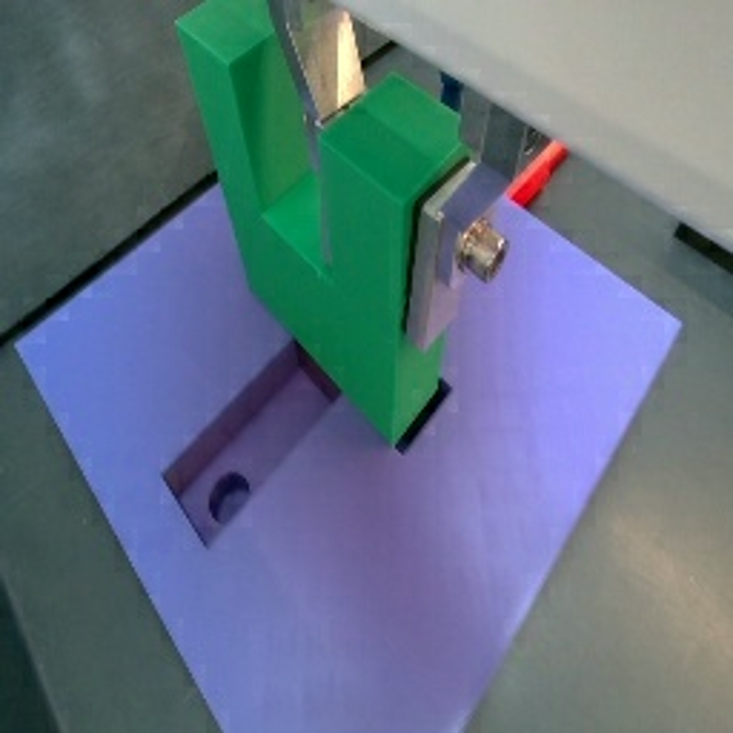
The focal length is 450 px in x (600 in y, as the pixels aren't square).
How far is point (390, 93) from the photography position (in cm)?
12.4

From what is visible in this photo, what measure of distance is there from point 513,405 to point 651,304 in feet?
0.281

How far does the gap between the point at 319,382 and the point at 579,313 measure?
0.130 m

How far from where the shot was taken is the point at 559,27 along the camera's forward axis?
0.196 ft

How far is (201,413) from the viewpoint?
199mm

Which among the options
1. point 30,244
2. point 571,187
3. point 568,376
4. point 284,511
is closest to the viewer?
point 284,511

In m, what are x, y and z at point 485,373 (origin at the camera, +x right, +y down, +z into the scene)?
(0.058, 0.001, 0.204)

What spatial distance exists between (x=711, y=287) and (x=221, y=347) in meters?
0.308

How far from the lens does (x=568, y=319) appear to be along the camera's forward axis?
0.215m

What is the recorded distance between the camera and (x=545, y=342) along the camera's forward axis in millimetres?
210

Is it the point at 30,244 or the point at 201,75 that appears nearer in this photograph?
the point at 201,75

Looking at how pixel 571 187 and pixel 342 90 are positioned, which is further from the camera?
pixel 571 187

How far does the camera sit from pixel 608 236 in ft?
1.027

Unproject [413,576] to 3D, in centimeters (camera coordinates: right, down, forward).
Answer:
(2.1, 5.8, 16.7)

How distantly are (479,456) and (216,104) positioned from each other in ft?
0.465

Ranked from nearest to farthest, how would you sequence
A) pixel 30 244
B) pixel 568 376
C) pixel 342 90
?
pixel 342 90 < pixel 568 376 < pixel 30 244

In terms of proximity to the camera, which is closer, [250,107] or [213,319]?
[250,107]

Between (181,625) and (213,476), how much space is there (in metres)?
0.057

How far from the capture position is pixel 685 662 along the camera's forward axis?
0.654 ft

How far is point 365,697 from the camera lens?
0.150m

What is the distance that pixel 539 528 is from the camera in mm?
173

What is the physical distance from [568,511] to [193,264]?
0.655 feet

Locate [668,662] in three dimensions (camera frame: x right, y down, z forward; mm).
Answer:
(140, 99, 200)
